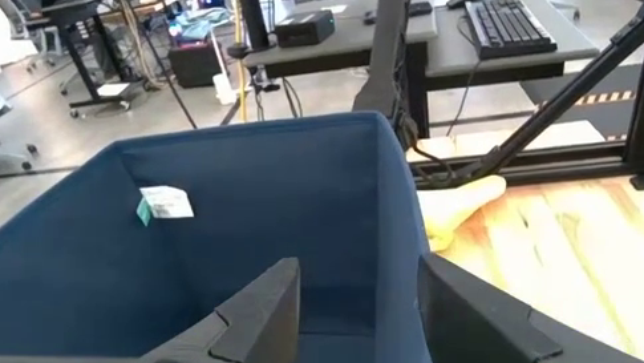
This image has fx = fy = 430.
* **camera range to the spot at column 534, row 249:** 54.7 cm.
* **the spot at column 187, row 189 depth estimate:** 39.9 cm.
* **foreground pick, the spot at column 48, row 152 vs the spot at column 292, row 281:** The spot at column 292, row 281.
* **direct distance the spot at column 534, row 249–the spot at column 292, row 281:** 53.9 cm.
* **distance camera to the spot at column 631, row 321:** 43.6 cm.
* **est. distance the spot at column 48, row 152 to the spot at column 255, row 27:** 323.4 cm.
